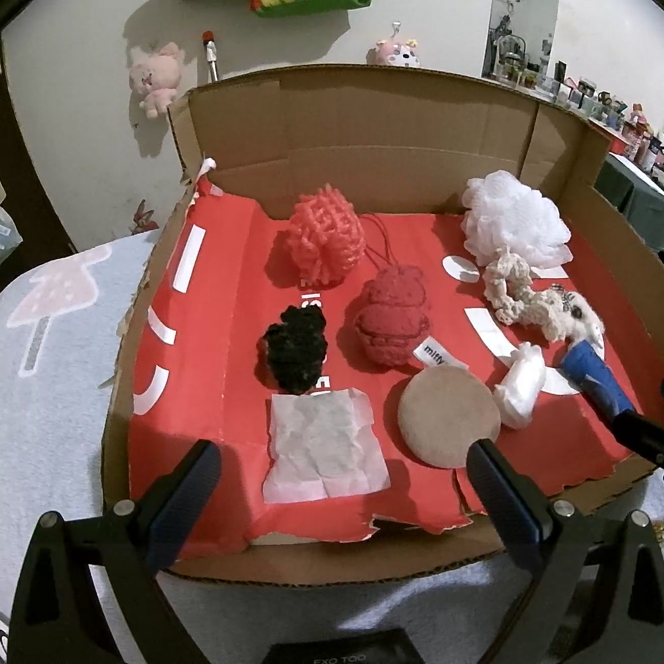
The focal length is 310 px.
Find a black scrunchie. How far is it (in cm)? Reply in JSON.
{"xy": [293, 350], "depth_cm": 15.0}
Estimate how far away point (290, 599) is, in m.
0.11
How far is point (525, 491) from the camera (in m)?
0.07
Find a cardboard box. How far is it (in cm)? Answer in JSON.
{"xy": [393, 138], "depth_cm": 20.1}
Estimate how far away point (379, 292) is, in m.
0.17
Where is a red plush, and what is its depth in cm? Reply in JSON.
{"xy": [393, 321], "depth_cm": 16.0}
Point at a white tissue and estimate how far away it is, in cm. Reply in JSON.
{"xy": [321, 450], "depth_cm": 14.2}
